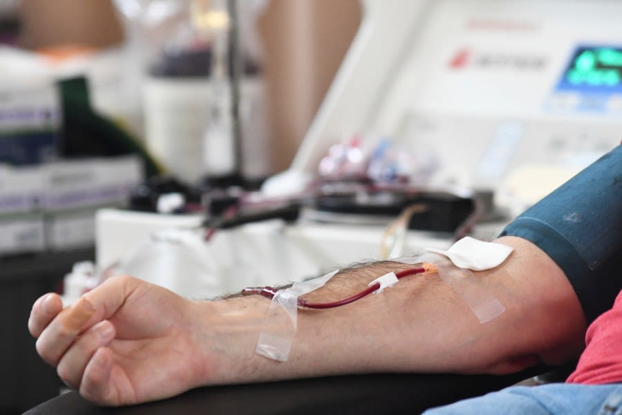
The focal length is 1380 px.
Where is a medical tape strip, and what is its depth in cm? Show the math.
Pixel: (462, 286)
Edge pixels: (399, 259), (500, 314)
Size in pixels = √((500 - 399)² + (314 - 259)²) = 115 px
Actual size ≈ 7.8 cm
Distance = focal length · actual size / size in pixels = 1380 · 7.8 / 115 = 93.6 cm
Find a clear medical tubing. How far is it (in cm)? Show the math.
Pixel: (334, 303)
Edge pixels: (242, 294), (424, 272)
Size in pixels = √((424 - 242)² + (294 - 272)²) = 183 px
Actual size ≈ 12.1 cm
Distance = focal length · actual size / size in pixels = 1380 · 12.1 / 183 = 91.2 cm
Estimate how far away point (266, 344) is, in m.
0.878
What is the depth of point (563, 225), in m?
0.946
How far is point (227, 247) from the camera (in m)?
1.203
